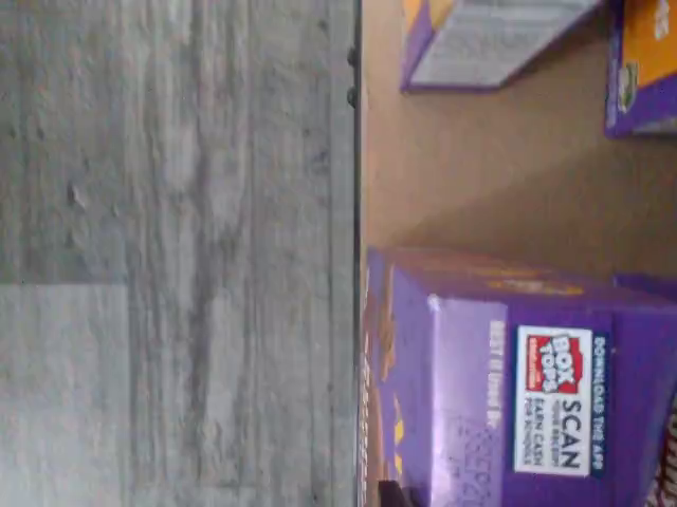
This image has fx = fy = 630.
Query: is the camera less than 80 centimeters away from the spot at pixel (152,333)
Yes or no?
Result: yes
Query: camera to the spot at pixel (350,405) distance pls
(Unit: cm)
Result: 39.9 centimeters
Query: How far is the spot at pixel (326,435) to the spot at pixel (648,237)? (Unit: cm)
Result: 21.8 centimeters
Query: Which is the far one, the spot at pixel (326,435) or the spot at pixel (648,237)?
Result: the spot at pixel (326,435)
